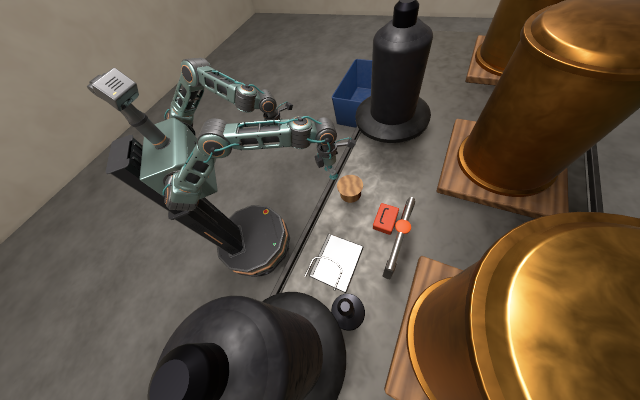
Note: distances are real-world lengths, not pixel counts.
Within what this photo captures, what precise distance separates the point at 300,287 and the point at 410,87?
107.7cm

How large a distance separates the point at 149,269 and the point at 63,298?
81.3cm

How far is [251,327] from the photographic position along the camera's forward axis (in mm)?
449

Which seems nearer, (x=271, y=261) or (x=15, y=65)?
(x=271, y=261)

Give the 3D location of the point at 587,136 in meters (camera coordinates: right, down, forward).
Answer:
(0.842, -0.200, 0.721)

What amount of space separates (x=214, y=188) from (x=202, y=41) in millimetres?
4111

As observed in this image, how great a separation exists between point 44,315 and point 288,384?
9.647ft

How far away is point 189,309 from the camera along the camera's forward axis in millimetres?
1853

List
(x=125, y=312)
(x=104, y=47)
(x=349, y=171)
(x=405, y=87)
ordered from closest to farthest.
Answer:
(x=405, y=87) < (x=349, y=171) < (x=125, y=312) < (x=104, y=47)

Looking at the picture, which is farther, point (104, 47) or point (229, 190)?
point (104, 47)

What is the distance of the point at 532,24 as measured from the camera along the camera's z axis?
70.0 cm

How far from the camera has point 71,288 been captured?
2.12 metres

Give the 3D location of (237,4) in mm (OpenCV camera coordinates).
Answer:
(-1541, -3651, 4281)

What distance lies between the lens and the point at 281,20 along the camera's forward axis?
4.32 meters

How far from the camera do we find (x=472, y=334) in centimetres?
34.4

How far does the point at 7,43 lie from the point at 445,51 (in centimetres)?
399.8

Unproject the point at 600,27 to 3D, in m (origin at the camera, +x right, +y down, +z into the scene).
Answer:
(0.717, -0.441, 0.586)

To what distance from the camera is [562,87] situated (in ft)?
2.11

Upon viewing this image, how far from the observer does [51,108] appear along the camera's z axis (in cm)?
258.4

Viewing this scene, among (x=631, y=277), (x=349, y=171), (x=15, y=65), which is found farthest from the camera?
(x=15, y=65)

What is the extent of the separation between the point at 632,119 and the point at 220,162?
13.330 feet

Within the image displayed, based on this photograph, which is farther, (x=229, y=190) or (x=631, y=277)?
(x=229, y=190)

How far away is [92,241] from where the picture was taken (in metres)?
2.36
